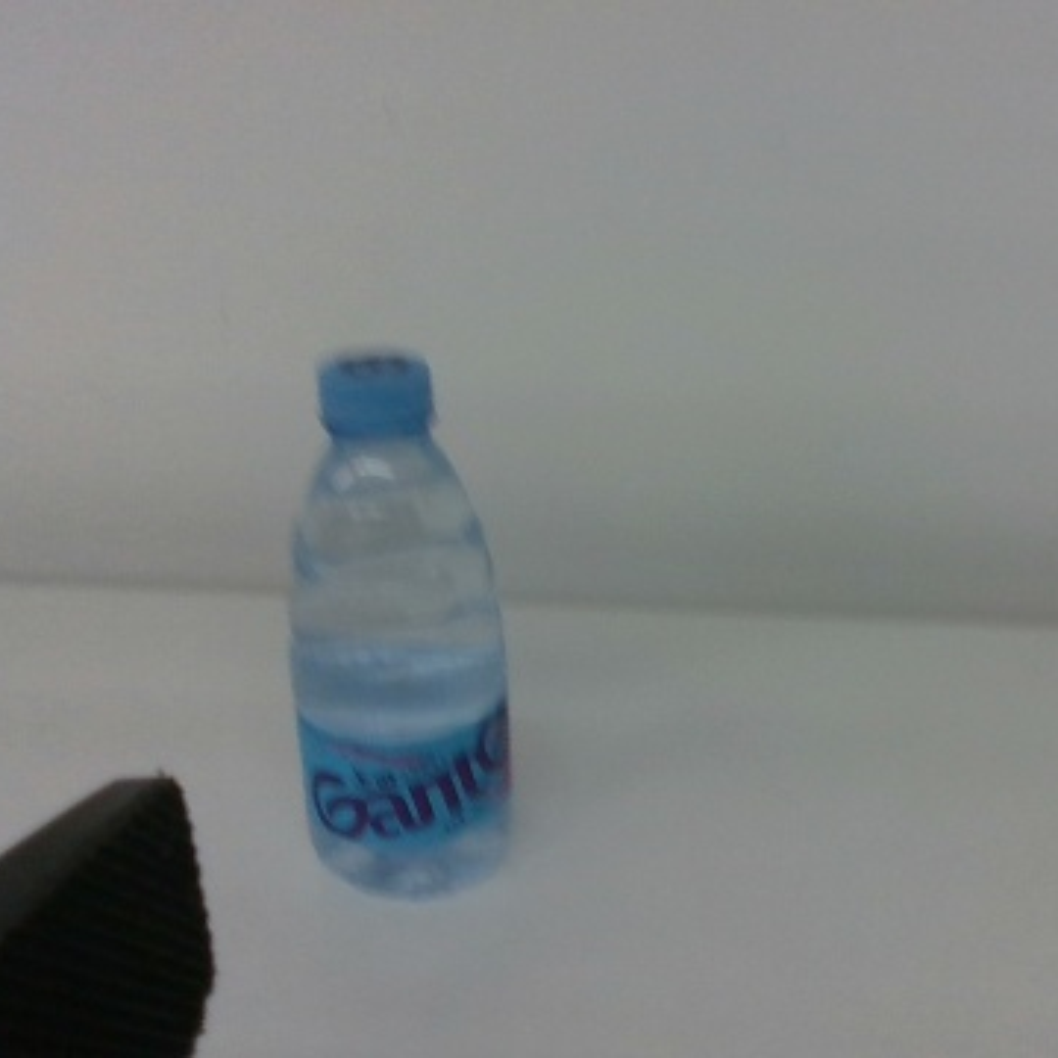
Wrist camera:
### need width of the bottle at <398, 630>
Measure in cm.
about 6.2 cm

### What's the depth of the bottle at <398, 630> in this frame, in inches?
about 15.3 in

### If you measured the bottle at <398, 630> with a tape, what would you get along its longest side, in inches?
about 6.5 in

